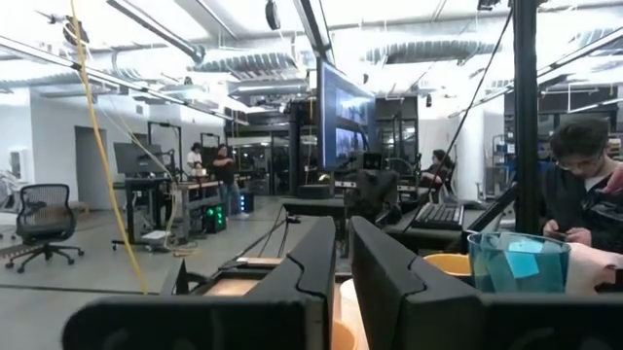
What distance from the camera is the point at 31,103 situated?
5.21m

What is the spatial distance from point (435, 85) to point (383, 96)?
35.43 inches

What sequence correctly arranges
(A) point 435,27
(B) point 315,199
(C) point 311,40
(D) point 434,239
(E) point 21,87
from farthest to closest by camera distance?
(E) point 21,87
(A) point 435,27
(C) point 311,40
(B) point 315,199
(D) point 434,239

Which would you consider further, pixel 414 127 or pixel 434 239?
pixel 414 127

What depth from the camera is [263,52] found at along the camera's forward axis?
5041 mm

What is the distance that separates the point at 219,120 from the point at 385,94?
10.745 feet

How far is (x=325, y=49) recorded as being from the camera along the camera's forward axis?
3564 millimetres

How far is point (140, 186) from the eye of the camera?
15.183 ft

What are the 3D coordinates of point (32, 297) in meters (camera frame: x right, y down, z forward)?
(-2.615, 1.112, 2.898)

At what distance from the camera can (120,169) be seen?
15.110 ft

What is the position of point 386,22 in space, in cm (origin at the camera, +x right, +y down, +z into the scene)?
(109.6, -235.2, 473.4)

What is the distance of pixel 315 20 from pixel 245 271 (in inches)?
106.78

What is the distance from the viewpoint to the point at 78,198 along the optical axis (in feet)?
17.87

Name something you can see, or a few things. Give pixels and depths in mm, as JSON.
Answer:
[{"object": "table", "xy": [263, 282], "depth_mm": 63}]

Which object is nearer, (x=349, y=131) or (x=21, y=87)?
(x=349, y=131)

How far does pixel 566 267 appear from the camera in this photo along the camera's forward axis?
0.30m

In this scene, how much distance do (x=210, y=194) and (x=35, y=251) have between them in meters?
2.64

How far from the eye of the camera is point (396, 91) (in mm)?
5582
